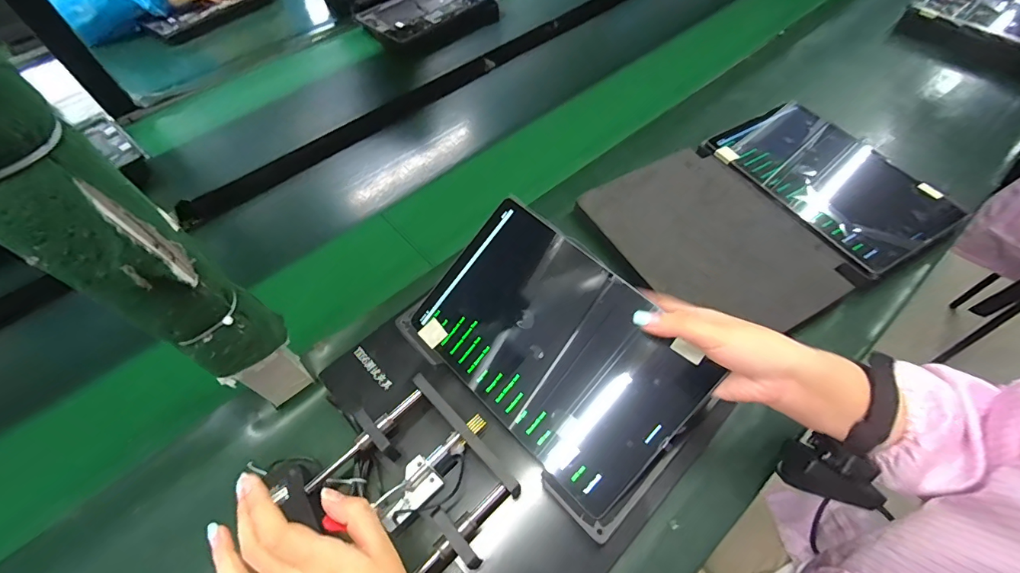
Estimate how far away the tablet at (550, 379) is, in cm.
39.5
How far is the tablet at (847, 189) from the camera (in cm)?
53.7
